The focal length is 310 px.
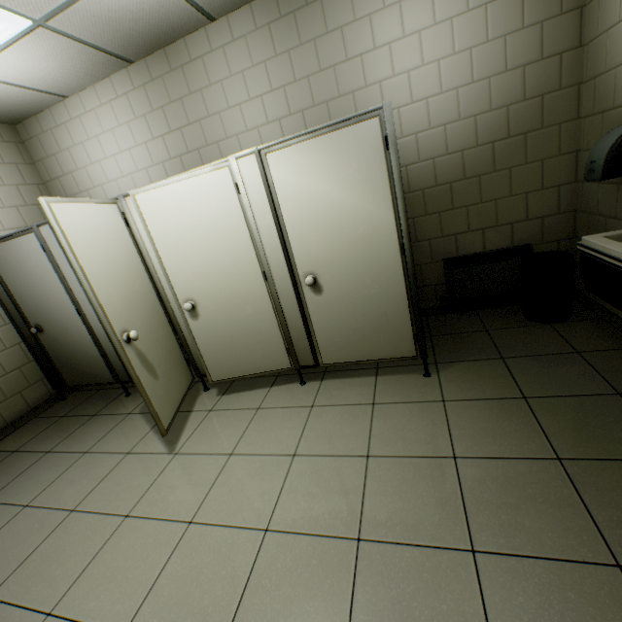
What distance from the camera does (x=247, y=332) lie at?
108 inches

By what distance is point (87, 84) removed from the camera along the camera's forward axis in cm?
340

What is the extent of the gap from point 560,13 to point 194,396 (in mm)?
4488

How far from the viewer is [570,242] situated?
2.93 meters

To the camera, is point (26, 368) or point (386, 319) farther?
point (26, 368)

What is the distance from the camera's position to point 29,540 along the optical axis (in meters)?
2.00

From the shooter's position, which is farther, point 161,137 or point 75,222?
point 161,137

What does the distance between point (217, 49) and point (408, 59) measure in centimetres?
183

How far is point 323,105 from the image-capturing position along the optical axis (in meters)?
3.00

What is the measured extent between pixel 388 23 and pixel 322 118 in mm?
875

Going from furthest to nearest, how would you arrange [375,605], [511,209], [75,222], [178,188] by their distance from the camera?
[511,209] → [178,188] → [75,222] → [375,605]

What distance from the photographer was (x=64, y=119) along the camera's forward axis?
12.2 feet

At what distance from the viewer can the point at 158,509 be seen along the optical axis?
77.5 inches

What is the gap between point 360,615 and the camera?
4.06ft

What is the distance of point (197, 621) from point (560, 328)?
3187mm

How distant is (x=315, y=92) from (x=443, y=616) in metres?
3.73

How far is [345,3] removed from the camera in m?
2.66

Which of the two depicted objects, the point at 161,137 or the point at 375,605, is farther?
the point at 161,137

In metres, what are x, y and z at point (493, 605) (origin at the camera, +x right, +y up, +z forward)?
(0.68, -1.10, 1.17)

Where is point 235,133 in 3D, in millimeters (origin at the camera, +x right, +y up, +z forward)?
(-799, 1881, 3299)

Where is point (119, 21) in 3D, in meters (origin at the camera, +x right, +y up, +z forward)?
(-1.60, 2.41, 2.59)

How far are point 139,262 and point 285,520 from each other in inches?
89.8

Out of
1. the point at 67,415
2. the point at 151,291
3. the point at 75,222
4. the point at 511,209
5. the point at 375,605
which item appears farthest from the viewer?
the point at 67,415
